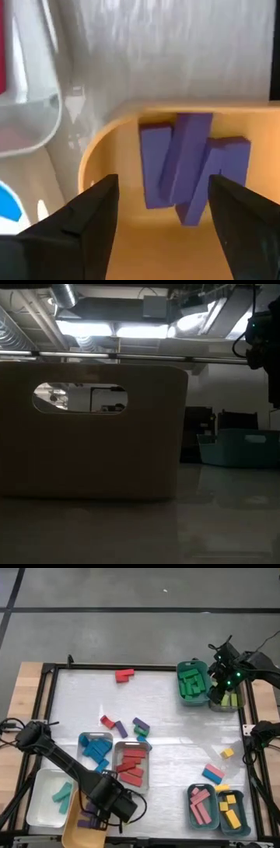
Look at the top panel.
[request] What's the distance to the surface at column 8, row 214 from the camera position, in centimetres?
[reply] 19.4 cm
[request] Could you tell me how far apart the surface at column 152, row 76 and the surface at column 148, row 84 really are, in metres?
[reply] 0.007 m
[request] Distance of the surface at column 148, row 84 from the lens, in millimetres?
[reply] 195 mm
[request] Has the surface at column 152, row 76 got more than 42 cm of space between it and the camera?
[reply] No
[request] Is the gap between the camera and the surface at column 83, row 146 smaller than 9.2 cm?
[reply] No
